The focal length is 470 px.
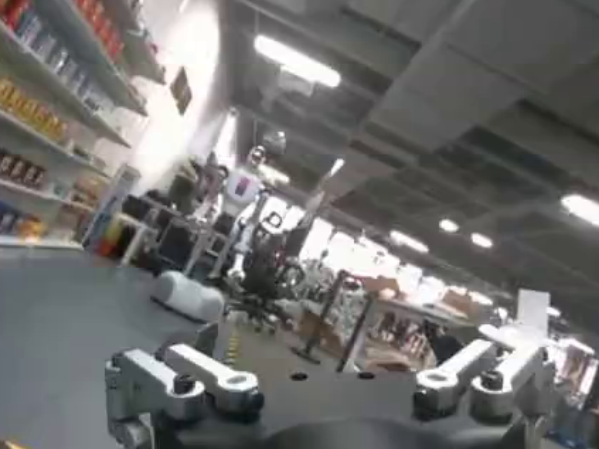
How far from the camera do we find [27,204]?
3306 mm

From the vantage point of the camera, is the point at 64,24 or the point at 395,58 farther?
the point at 395,58

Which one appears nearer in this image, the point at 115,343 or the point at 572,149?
the point at 115,343

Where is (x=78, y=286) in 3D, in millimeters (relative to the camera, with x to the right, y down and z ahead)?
(-1550, 435, 3288)

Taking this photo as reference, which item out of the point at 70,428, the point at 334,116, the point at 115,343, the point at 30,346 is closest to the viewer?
the point at 70,428

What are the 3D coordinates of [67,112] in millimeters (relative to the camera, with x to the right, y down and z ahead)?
(-1646, -791, 3304)

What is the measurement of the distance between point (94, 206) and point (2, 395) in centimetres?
347.7

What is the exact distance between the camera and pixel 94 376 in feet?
5.841

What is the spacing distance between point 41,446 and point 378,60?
4.869 m

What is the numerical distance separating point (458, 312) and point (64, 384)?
5.690 ft

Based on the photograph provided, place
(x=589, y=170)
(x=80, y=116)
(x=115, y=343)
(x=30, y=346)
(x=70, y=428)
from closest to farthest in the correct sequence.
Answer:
(x=70, y=428) → (x=30, y=346) → (x=115, y=343) → (x=80, y=116) → (x=589, y=170)

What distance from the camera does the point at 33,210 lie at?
3407 millimetres

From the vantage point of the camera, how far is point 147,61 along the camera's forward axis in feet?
11.894

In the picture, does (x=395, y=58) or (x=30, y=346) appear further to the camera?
(x=395, y=58)

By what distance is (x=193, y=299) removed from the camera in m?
4.113

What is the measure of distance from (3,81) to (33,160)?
1.020m

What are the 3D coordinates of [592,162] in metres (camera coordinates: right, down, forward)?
(3.036, -0.646, 4.797)

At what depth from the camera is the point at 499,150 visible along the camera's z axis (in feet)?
18.848

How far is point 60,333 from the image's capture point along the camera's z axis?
210.0cm

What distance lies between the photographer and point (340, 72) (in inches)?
245.42

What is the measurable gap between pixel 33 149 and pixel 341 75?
4183 mm

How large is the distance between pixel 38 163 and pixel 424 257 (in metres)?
6.609

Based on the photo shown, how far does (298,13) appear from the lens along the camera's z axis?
18.040 feet
